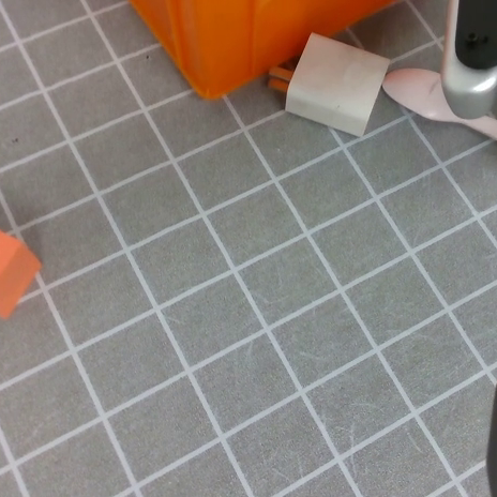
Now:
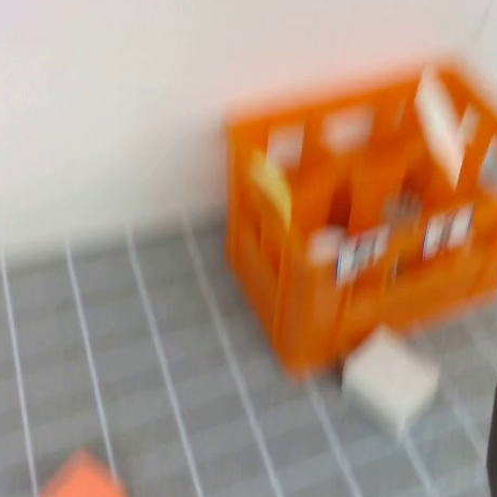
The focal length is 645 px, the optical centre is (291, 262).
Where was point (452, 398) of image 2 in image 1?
[397, 105]
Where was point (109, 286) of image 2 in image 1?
out of view
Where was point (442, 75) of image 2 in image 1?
out of view
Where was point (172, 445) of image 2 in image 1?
[84, 198]
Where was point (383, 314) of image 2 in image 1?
[313, 12]
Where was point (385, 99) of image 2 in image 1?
out of view
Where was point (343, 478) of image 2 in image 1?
[282, 207]
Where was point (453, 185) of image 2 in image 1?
out of view
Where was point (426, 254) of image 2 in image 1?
out of view
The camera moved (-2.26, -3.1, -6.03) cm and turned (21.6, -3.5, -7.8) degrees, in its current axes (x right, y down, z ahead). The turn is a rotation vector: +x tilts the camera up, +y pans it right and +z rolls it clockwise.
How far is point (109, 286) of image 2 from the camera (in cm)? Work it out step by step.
In image 1: out of view, so can't triangulate
Estimated depth ≈ 52.8 cm
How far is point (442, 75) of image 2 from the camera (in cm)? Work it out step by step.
In image 1: out of view, so can't triangulate
Estimated depth ≈ 52.6 cm
